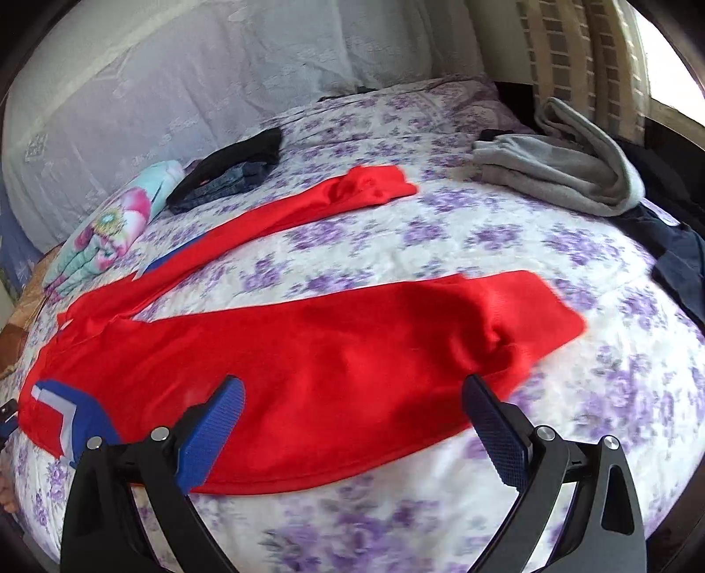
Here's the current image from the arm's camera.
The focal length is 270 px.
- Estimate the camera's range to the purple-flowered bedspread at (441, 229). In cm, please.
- 25.1 centimeters
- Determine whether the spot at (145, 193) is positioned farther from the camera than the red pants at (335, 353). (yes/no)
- yes
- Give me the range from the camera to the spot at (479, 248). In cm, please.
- 21.9 centimeters
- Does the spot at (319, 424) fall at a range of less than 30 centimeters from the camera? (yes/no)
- yes
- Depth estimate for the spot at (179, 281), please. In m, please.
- 0.286 meters
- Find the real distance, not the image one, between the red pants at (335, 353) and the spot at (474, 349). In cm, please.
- 8.1 centimeters
